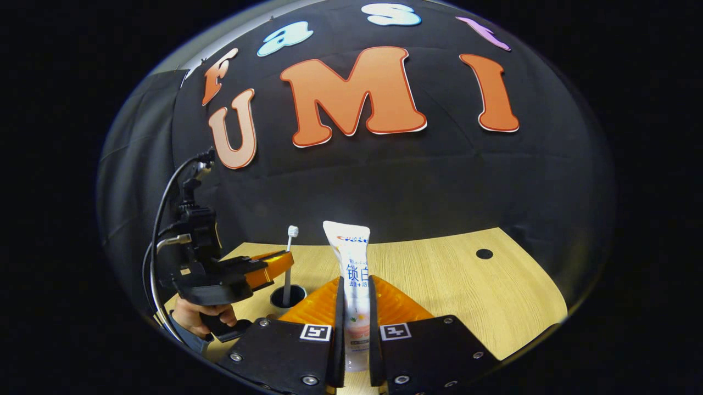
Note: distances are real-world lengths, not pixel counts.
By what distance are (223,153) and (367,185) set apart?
1.843 feet

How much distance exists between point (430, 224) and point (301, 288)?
0.408 meters

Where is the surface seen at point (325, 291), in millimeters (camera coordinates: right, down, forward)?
(-20, 70, 108)

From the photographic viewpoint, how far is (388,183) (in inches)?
17.96

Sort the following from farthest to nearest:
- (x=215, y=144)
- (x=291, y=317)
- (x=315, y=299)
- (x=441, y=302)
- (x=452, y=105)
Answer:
(x=215, y=144), (x=452, y=105), (x=441, y=302), (x=315, y=299), (x=291, y=317)

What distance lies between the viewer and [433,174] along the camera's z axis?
41.7 centimetres

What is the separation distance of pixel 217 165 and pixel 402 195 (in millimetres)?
707

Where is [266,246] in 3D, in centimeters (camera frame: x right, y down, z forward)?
(-35.4, 19.9, 62.9)

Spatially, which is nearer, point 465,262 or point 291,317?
point 291,317

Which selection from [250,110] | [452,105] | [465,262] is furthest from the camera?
[250,110]

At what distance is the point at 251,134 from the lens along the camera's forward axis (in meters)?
0.455

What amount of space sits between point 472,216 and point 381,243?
1.022 ft

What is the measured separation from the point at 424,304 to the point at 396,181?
1.132 ft

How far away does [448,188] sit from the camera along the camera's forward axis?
1.396 ft

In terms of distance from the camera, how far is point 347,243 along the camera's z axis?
0.475 ft

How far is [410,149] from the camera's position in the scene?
39.8cm

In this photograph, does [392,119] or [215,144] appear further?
[215,144]

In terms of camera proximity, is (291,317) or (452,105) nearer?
(291,317)

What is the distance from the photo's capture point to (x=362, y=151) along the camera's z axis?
42.6 cm

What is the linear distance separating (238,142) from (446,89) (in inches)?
25.95

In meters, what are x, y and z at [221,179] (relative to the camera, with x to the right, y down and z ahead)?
(-0.540, -0.112, 0.555)

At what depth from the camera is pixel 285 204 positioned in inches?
21.77

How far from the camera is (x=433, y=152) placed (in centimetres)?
38.8
